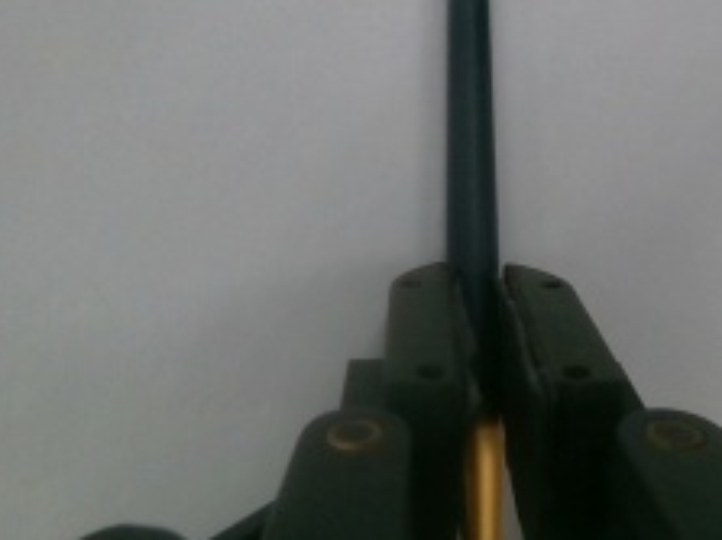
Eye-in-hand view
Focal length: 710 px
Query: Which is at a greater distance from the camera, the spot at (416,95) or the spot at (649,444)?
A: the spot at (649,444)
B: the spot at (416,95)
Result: B
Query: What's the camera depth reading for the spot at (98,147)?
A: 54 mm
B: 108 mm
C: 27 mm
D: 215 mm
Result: B
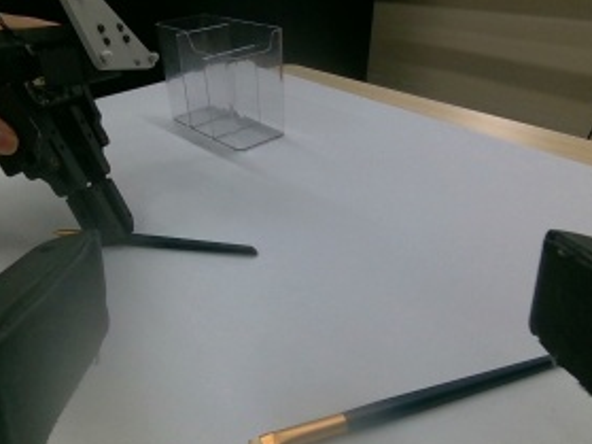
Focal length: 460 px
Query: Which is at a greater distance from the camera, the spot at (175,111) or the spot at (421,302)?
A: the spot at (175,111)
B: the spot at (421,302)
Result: A
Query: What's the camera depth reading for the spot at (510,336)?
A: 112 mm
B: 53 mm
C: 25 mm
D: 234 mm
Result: D
